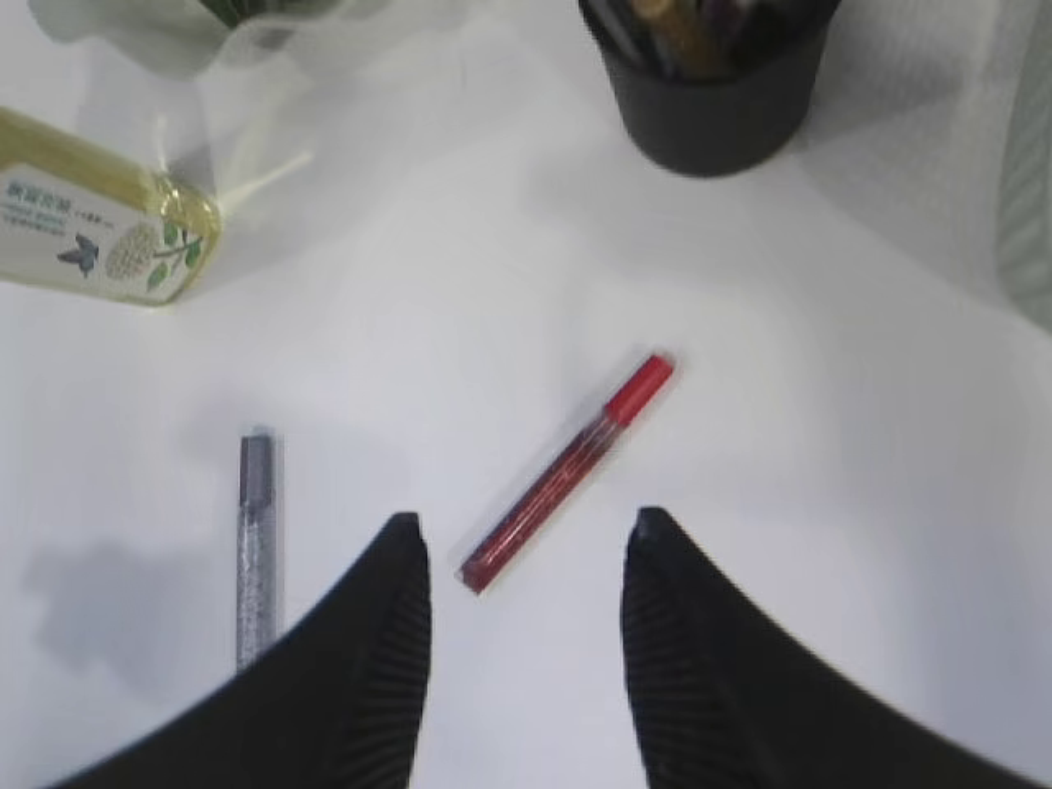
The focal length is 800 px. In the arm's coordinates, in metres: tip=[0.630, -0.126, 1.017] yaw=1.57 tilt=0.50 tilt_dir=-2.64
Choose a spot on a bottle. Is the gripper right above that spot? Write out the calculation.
Bottle: at (99, 230)
Going straight down, the gripper lands at: (647, 425)
Error right in the image ~ -0.213 m
Error up in the image ~ 0.081 m
Image right, in the arm's axes = (cos(yaw), sin(yaw)) = (cos(1.57), sin(1.57)) = (0.001, 1.000)
Image up, in the arm's axes = (-sin(yaw), cos(yaw)) = (-1.000, 0.001)
Move = error right * image right + error up * image up = -0.213 * (0.001, 1.000) + 0.081 * (-1.000, 0.001) = (-0.081, -0.213) m
Target = tip + move = (0.630, -0.126) + (-0.081, -0.213) = (0.549, -0.339) m
Length of the move = sqrt((-0.081)**2 + (-0.213)**2) = 0.228 m
Lined up (within 0.02 m)? 0.228 >= 0.02, so no
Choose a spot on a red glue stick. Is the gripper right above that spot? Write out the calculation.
Red glue stick: at (567, 474)
Going straight down, the gripper lands at: (647, 425)
Error right in the image ~ -0.033 m
Error up in the image ~ -0.020 m
Image right, in the arm's axes = (cos(yaw), sin(yaw)) = (cos(1.57), sin(1.57)) = (0.001, 1.000)
Image up, in the arm's axes = (-sin(yaw), cos(yaw)) = (-1.000, 0.001)
Move = error right * image right + error up * image up = -0.033 * (0.001, 1.000) + (-0.020) * (-1.000, 0.001) = (0.020, -0.033) m
Target = tip + move = (0.630, -0.126) + (0.020, -0.033) = (0.650, -0.159) m
Length of the move = sqrt(0.020**2 + (-0.033)**2) = 0.039 m
Lined up (within 0.02 m)? 0.039 >= 0.02, so no
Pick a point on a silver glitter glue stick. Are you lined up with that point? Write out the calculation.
Silver glitter glue stick: at (255, 544)
Going straight down, the gripper lands at: (647, 425)
Error right in the image ~ -0.176 m
Error up in the image ~ -0.055 m
Image right, in the arm's axes = (cos(yaw), sin(yaw)) = (cos(1.57), sin(1.57)) = (0.001, 1.000)
Image up, in the arm's axes = (-sin(yaw), cos(yaw)) = (-1.000, 0.001)
Move = error right * image right + error up * image up = -0.176 * (0.001, 1.000) + (-0.055) * (-1.000, 0.001) = (0.055, -0.176) m
Target = tip + move = (0.630, -0.126) + (0.055, -0.176) = (0.685, -0.302) m
Length of the move = sqrt(0.055**2 + (-0.176)**2) = 0.184 m
Lined up (within 0.02 m)? 0.184 >= 0.02, so no
